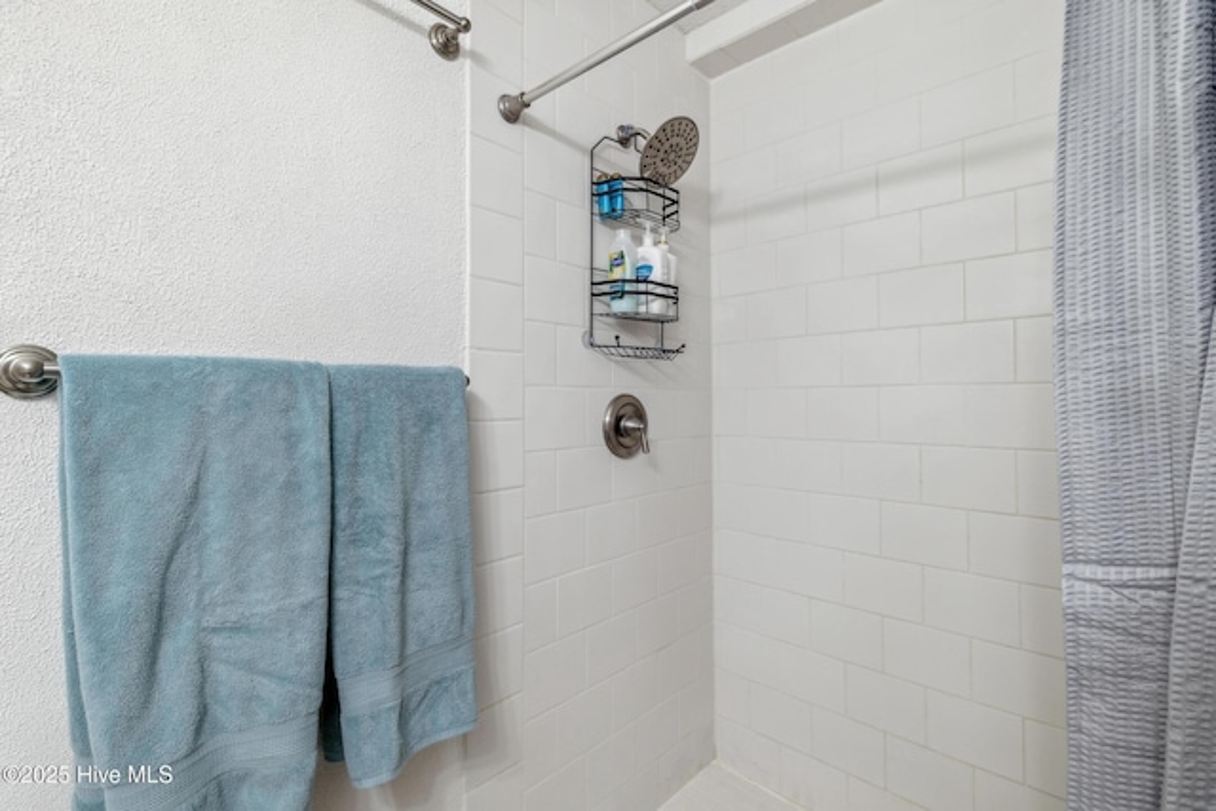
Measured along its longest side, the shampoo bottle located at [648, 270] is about 21 cm.
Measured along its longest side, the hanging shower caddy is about 58 cm.
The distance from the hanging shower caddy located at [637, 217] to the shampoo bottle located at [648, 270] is 20 cm.
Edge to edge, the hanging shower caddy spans 23 cm.
